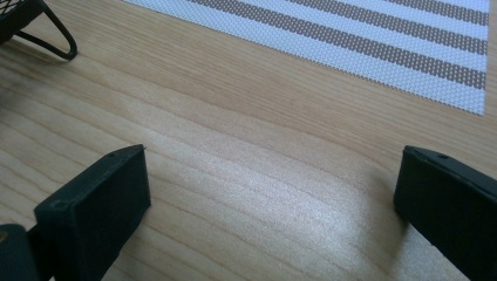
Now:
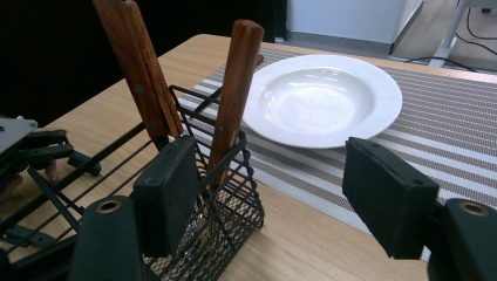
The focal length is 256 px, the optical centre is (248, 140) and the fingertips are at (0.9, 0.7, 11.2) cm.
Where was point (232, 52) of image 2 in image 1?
out of view
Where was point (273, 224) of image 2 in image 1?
[99, 49]
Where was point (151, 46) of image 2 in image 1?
out of view
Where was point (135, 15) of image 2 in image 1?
out of view
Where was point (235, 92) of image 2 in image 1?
out of view
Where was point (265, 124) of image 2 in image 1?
out of view
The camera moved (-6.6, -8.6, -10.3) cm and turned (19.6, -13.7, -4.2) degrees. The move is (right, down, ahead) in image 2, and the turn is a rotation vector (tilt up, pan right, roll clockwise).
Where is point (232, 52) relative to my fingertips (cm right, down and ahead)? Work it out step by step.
In image 1: out of view, so can't triangulate
Depth ≈ 13.1 cm
Right of the camera = (x − centre x) × depth ÷ focal length = (232 − 248) × 13.1 ÷ 256 = -0.8 cm
Down from the camera = (y − centre y) × depth ÷ focal length = (52 − 140) × 13.1 ÷ 256 = -4.5 cm
Offset = (right, down, depth) − fingertips = (-0.8, -4.5, 13.1) − (0.9, 0.7, 11.2) = (-1.7, -5.2, 1.9) cm
Would the fingertips close on that exact spot? no
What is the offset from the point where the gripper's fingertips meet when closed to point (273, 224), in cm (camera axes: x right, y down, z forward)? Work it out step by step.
In image 1: (99, 49)
Lens distortion: small
Without the rotation = (99, 49) rotated by (-19.6, 13.7, 4.2) degrees = (181, 138)
Parallax in x = 181 − 273 = -92 px
Pixels from centre = 181 − 248 = -67 px
Depth = (focal length × move right − pixels from centre × move ahead) ÷ parallax = (256 × (-6.6) − (-67) × (-10.3)) ÷ (-92) = (-1689.6 − 690.1) ÷ (-92) = -2379.7 ÷ (-92) = 25.9 cm
Right of the camera = (x − centre x) × depth ÷ focal length = (273 − 248) × 25.9 ÷ 256 = 2.5 cm
Down from the camera = (y − centre y) × depth ÷ focal length = (224 − 140) × 25.9 ÷ 256 = 8.5 cm
Offset = (right, down, depth) − fingertips = (2.5, 8.5, 25.9) − (0.9, 0.7, 11.2) = (1.6, 7.8, 14.7) cm
Would the fingertips close on that exact spot? no
